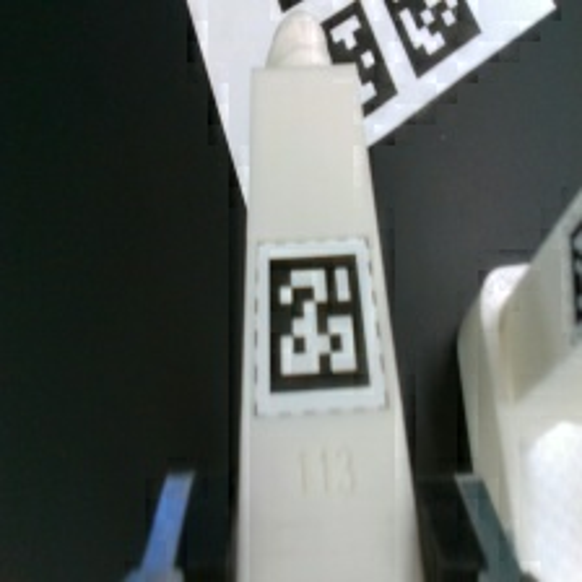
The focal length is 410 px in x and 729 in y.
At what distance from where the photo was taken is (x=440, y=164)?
9.28 inches

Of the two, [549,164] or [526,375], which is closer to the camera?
[526,375]

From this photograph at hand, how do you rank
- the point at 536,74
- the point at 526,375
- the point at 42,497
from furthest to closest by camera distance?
the point at 536,74 > the point at 42,497 > the point at 526,375

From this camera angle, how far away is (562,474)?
193mm

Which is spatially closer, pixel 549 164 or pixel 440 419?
pixel 440 419

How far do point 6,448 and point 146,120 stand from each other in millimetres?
120

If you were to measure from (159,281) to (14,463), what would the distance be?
0.082 metres

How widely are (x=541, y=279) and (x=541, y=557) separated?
7.6cm

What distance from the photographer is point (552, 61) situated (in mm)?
253

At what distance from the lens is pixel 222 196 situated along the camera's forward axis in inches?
9.07

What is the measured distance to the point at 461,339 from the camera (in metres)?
0.207

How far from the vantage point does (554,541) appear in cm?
18.6

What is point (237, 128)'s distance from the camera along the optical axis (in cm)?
24.0

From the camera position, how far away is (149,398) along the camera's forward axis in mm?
203

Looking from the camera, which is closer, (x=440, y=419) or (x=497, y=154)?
(x=440, y=419)

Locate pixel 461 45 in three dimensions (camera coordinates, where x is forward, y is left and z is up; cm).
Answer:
(25.6, -10.3, 8.4)

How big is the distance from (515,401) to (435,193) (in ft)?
0.262

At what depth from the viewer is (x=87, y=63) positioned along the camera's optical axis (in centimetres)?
25.3

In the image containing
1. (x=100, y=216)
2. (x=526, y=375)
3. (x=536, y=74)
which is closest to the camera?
(x=526, y=375)

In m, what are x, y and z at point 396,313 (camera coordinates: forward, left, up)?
(0.214, -0.053, -0.008)

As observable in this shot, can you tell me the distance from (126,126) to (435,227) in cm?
18.0

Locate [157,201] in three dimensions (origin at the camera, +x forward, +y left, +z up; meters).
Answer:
(0.230, 0.077, 0.027)

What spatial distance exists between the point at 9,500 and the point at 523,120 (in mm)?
295
